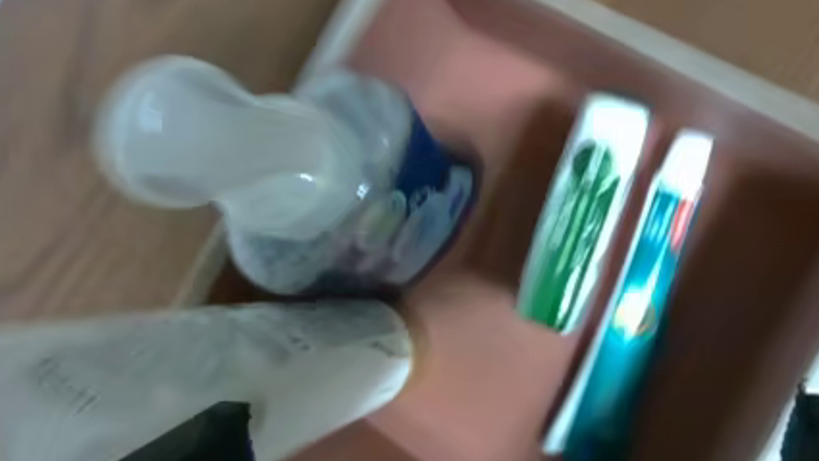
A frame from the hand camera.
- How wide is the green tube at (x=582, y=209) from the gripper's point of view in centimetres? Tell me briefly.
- Around 2.6 cm, I'd say.
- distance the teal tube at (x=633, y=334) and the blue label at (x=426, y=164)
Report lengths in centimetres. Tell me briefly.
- About 11.0 cm, straight-line.
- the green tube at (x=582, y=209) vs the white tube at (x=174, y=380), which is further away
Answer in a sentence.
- That's the green tube.
